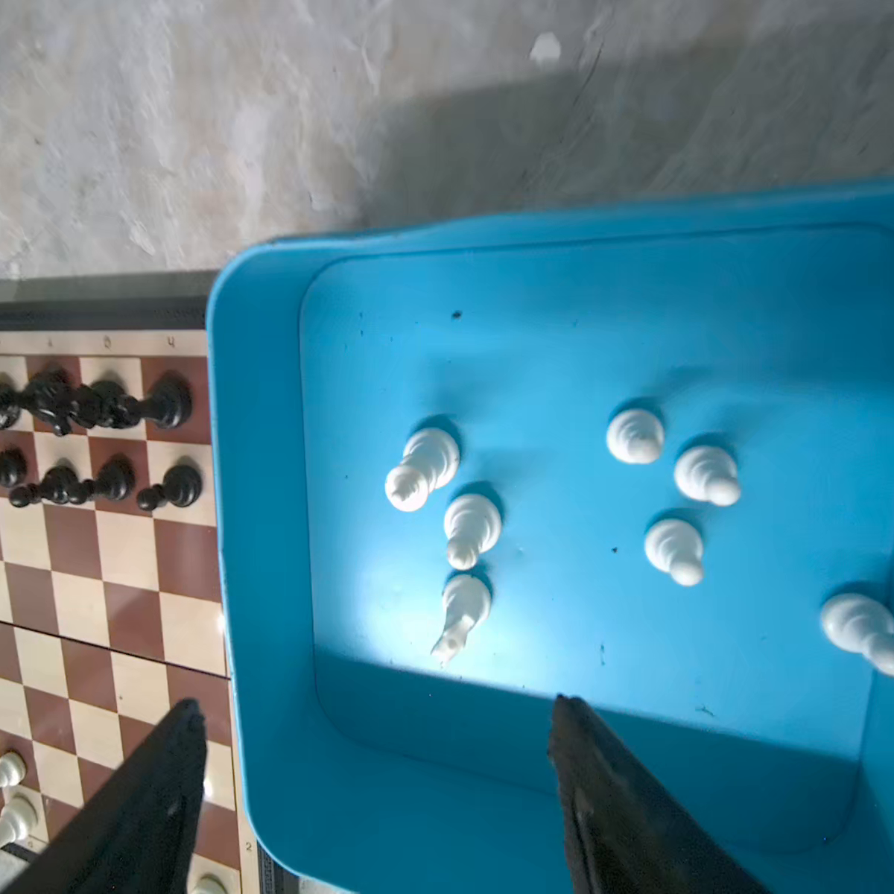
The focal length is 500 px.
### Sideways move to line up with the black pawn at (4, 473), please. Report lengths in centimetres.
Estimate: 16.0 centimetres left.

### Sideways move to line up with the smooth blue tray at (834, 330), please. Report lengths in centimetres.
Estimate: 12.7 centimetres right.

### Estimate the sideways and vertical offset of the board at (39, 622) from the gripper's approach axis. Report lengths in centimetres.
Shift 16.0 centimetres left and 9.6 centimetres down.

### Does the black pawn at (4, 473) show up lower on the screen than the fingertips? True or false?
False.

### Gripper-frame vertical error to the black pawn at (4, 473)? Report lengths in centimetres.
You'd move 2.4 centimetres down.

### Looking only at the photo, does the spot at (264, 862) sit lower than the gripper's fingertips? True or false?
True.

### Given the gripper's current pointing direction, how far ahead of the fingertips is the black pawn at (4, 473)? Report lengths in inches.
It's 5.2 inches.

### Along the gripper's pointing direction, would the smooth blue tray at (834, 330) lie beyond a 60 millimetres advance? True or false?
True.

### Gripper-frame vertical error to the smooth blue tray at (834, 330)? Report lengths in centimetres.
Go 5.1 centimetres up.

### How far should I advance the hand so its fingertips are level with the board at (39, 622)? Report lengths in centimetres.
Approx. 12.1 centimetres.

